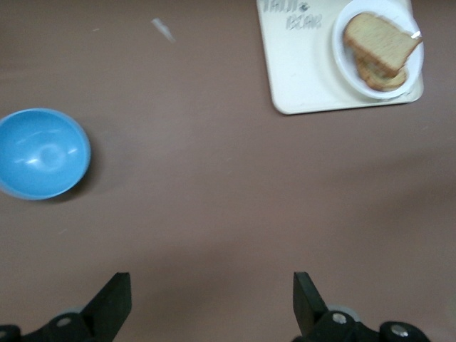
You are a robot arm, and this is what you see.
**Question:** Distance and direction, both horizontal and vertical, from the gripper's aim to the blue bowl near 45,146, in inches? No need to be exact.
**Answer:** left 11 / up 3

